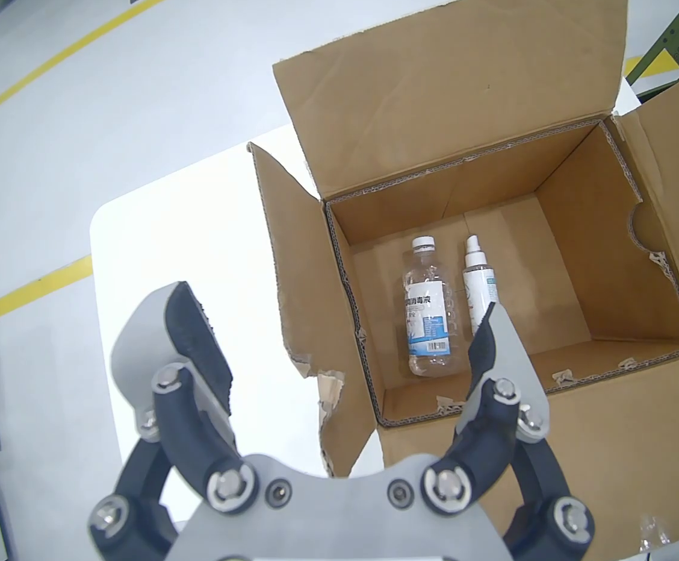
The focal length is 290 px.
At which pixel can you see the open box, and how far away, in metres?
(450, 89), 0.250 metres

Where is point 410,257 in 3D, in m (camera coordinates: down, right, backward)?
(-0.034, 0.107, -0.432)

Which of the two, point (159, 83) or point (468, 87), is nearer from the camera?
point (468, 87)

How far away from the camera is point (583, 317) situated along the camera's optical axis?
14.83 inches

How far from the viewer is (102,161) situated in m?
1.371

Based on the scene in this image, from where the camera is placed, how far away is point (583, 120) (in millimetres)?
270

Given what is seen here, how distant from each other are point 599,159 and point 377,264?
0.285 meters

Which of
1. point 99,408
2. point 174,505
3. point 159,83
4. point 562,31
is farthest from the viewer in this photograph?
point 159,83

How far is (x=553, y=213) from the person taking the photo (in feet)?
1.282

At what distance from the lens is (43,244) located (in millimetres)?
1342

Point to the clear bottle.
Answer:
[428,308]

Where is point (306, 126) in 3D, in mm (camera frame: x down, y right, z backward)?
(-140, -30, -263)

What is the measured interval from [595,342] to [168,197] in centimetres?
71.4

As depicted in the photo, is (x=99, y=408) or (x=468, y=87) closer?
(x=468, y=87)

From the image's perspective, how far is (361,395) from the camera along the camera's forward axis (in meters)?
0.243

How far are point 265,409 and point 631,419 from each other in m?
0.428

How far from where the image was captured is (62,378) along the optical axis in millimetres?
1209

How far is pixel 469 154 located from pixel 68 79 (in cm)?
230.8

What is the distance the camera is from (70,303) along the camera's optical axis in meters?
1.264
